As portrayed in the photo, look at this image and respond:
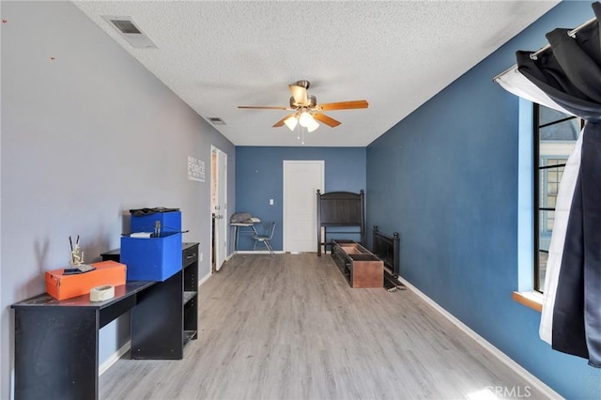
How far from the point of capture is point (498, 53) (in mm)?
1908

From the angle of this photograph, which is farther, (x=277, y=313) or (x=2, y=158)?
(x=277, y=313)

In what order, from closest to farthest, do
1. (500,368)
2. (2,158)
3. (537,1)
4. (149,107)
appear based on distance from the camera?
(2,158)
(537,1)
(500,368)
(149,107)

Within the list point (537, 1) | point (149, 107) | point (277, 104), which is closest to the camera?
point (537, 1)

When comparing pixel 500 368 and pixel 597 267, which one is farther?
pixel 500 368

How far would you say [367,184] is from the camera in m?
5.52

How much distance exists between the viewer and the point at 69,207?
151 centimetres

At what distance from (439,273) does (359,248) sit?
6.06 ft

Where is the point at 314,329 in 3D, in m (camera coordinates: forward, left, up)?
(2.35, -0.13, -1.22)

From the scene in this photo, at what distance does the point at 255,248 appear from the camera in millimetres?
5500

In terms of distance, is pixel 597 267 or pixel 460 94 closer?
pixel 597 267

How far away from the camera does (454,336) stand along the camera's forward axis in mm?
2215

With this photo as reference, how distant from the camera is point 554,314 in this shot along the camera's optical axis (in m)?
1.31

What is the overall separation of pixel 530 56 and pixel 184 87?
281 centimetres

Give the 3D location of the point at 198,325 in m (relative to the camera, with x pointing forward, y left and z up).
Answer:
(2.41, 0.98, -1.21)

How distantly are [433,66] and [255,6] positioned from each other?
156cm

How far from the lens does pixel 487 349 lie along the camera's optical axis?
200cm

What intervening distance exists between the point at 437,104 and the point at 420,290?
7.34 ft

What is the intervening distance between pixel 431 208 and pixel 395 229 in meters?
1.14

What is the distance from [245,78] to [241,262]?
3396 millimetres

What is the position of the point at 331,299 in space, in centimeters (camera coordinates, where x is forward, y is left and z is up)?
(305, -38, -121)

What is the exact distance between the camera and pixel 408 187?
355 centimetres

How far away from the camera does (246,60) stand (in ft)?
6.80
